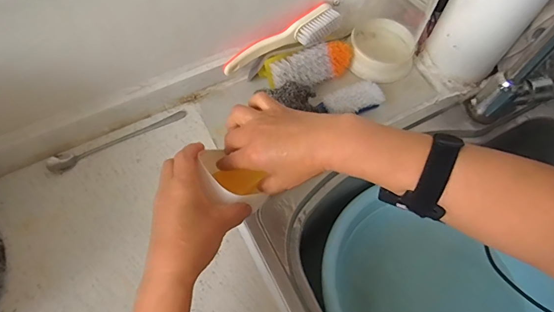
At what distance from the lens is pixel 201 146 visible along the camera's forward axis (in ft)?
1.382

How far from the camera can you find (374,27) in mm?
641

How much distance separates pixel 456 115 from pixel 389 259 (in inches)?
9.73

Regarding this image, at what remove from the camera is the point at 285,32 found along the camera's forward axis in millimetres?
568

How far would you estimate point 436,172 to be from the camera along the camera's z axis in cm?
33.5

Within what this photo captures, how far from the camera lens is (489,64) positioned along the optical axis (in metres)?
0.587

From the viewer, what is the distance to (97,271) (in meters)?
0.472

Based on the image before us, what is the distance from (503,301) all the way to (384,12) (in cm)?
47.3

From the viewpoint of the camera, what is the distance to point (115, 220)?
1.645ft

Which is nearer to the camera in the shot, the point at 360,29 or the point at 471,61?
the point at 471,61

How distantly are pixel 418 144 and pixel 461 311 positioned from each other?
15.40 inches

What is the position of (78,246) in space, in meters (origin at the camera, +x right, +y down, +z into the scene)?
(-0.247, 0.110, 0.483)

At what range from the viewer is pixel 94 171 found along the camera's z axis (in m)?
0.527

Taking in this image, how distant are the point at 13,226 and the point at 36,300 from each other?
101 mm

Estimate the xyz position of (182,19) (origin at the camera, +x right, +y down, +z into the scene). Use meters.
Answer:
(-0.124, -0.178, 0.487)

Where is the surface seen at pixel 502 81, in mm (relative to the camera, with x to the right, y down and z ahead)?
(305, -104, 538)

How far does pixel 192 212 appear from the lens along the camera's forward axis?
1.137 ft

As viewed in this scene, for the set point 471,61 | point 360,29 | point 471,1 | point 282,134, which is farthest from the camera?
point 360,29

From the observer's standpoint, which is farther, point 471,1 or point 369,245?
point 369,245

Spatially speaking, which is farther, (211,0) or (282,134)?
(211,0)

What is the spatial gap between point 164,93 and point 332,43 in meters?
0.262

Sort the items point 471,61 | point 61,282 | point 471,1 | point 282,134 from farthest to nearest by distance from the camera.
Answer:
point 471,61, point 471,1, point 61,282, point 282,134

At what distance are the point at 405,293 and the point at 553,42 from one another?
0.402 m
